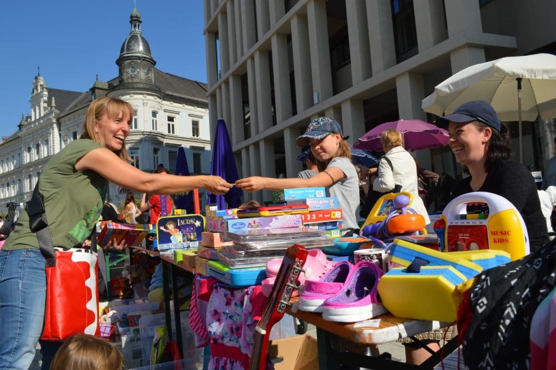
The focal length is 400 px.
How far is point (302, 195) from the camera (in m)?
2.451
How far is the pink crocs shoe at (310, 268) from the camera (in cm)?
150.7
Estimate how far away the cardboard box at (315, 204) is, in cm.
244.9
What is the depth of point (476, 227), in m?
1.265
